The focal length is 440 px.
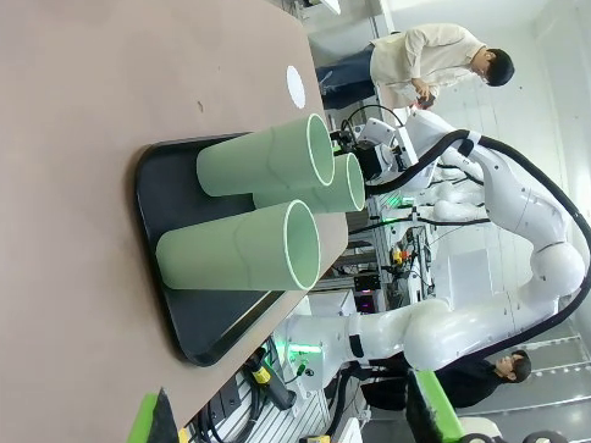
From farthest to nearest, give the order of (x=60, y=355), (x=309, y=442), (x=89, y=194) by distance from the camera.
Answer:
(x=309, y=442), (x=89, y=194), (x=60, y=355)

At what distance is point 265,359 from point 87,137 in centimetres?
61.5

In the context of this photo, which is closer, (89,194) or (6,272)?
(6,272)

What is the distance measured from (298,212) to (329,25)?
3.645m

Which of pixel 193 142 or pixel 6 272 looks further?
pixel 193 142

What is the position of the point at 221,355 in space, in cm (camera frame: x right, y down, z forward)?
(-9.0, 16.3, 51.8)

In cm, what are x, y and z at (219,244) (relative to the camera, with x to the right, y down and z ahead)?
(-7.2, 2.2, 41.4)

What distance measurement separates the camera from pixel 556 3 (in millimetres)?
3549

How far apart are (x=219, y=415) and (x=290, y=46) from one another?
2.631ft

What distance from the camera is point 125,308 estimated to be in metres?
0.403

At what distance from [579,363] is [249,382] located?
420.2cm

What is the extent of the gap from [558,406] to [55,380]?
14.430ft

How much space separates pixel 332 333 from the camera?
1023mm

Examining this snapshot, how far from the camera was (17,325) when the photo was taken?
283 millimetres

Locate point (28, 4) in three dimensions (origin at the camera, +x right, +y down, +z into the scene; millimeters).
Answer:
(-235, -194, 309)

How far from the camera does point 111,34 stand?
41.7 cm

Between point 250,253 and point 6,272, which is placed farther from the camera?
point 250,253

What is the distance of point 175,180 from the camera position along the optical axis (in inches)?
19.80

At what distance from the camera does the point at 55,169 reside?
0.340 m

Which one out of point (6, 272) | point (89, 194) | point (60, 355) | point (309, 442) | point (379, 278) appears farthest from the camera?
point (379, 278)

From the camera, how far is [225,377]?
1.796 feet

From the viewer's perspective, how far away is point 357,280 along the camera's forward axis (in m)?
2.223

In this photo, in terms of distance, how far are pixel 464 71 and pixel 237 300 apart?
6.659 ft
